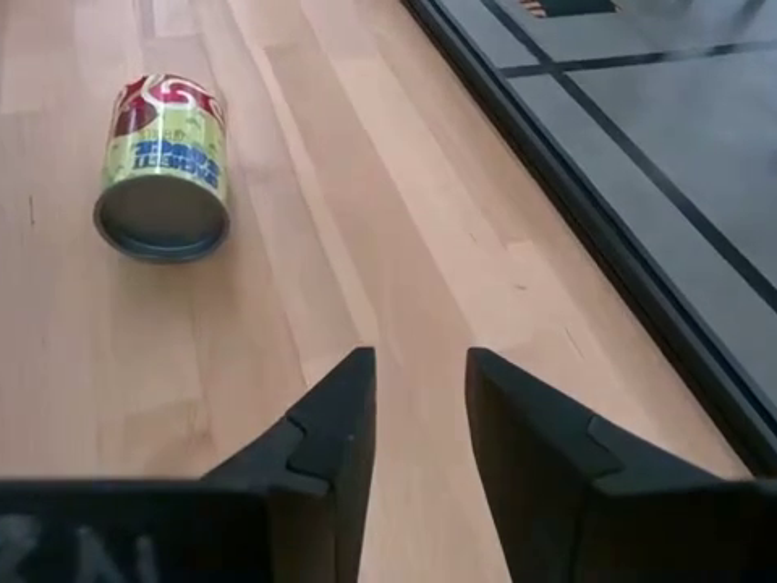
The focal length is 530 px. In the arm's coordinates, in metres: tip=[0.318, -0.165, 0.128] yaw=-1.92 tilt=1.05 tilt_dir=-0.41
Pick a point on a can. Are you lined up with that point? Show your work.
Can: pixel (162, 209)
Where the gripper would land, going straight down: (365, 550)
Gap right in the picture ≈ -0.109 m
Gap up in the picture ≈ 0.143 m
Picture right, in the arm's axes = (cos(yaw), sin(yaw)) = (cos(-1.92), sin(-1.92)) = (-0.342, -0.940)
Picture up, in the arm's axes = (-sin(yaw), cos(yaw)) = (0.940, -0.342)
Move = gap right · picture right + gap up · picture up = -0.109 · (-0.342, -0.940) + 0.143 · (0.940, -0.342) = (0.172, 0.054) m
Target = tip + move = (0.318, -0.165) + (0.172, 0.054) = (0.490, -0.111) m
Distance to move = √(0.172² + 0.054²) = 0.180 m
Lined up (within 0.02 m)? 0.180 ≥ 0.02, so no
